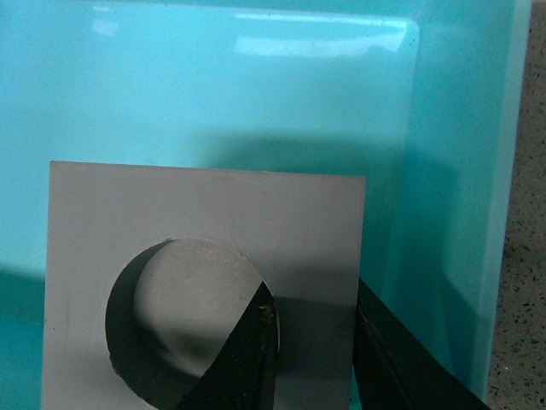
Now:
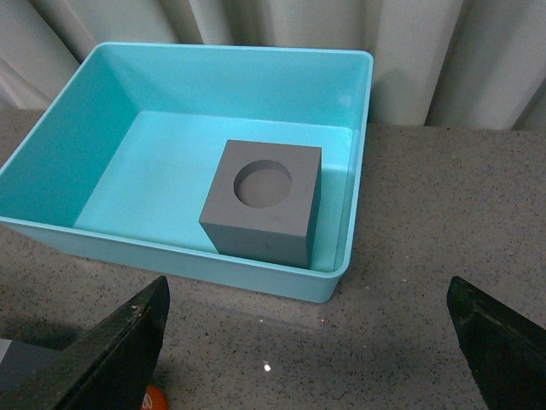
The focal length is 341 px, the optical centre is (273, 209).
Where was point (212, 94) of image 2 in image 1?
out of view
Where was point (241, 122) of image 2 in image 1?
[186, 15]
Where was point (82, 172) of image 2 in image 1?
out of view
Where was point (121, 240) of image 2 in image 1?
out of view
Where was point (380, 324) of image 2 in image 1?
out of view
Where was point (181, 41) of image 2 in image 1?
out of view
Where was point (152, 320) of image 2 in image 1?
on the gripper
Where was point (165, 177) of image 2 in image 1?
[64, 150]
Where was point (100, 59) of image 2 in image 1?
out of view
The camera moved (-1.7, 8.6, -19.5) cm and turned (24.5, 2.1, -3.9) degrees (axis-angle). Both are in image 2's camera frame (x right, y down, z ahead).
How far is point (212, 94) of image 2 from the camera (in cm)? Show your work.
In image 1: out of view, so can't triangulate
Estimated depth ≈ 42.8 cm
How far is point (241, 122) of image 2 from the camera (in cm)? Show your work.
In image 1: (186, 15)
Lens distortion: small
Corrected for the turn = (186, 15) rotated by (-24.5, -2.1, 3.9) degrees = (192, 172)
Parallax in y = 172 − 122 = 50 px
Pixels from centre = 172 − 209 = -37 px
Depth = (focal length × move down − pixels from centre × move ahead) ÷ parallax = (341 × 8.6 − (-37) × (-19.5)) ÷ 50 = (2932.6 − 721.5) ÷ 50 = 2211.1 ÷ 50 = 44.2 cm
